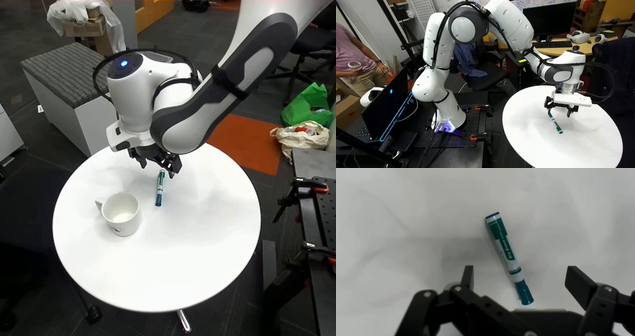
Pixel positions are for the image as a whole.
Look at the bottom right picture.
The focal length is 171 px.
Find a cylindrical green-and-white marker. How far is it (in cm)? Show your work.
Pixel: (505, 254)
Edges: (491, 214), (527, 304)
Apparent size = √((527 - 491)² + (304 - 214)²) = 97 px
True size ≈ 13.0 cm
Depth = focal length × true size / apparent size = 171 × 13.0 / 97 = 22.9 cm
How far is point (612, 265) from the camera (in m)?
0.250
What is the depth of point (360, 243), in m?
0.233
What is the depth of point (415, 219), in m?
0.231
